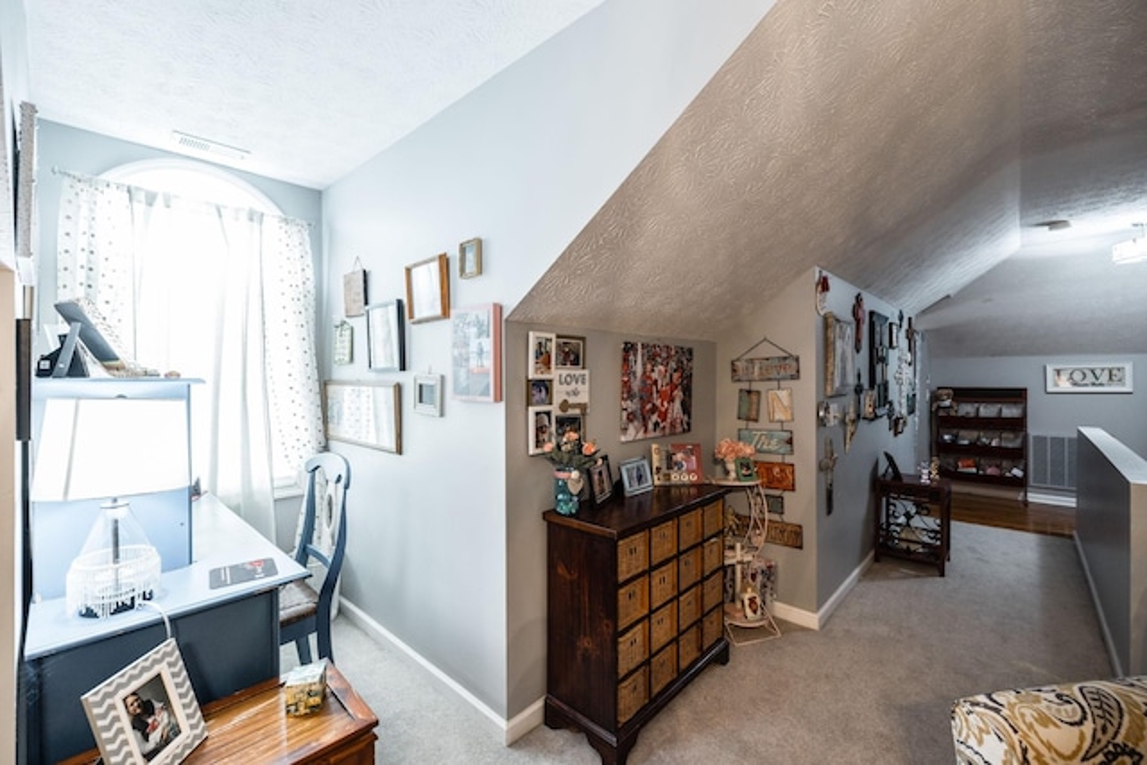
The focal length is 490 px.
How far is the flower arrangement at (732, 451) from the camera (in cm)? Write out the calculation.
Opposite edges: (714, 450), (755, 450)
Real size ≈ 23.1 cm
Size in pixels = 755 - 714 = 41 px
Distance from the camera = focal length · real size / size in pixels = 490 · 23.1 / 41 = 276.1 cm
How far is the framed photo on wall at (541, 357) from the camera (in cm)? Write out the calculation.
Opposite edges: (541, 331), (540, 378)
Real size ≈ 19.4 cm
Size in pixels = √((541 - 540)² + (378 - 331)²) = 47 px
Distance from the camera = focal length · real size / size in pixels = 490 · 19.4 / 47 = 202.3 cm
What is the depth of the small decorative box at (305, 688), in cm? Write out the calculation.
Opposite edges: (306, 664), (306, 715)
Real size ≈ 13.5 cm
Size in pixels = 715 - 664 = 51 px
Distance from the camera = focal length · real size / size in pixels = 490 · 13.5 / 51 = 129.7 cm
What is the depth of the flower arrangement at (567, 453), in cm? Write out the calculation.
Opposite edges: (555, 471), (593, 442)
Real size ≈ 19.8 cm
Size in pixels = √((593 - 555)² + (471 - 442)²) = 48 px
Distance from the camera = focal length · real size / size in pixels = 490 · 19.8 / 48 = 202.1 cm
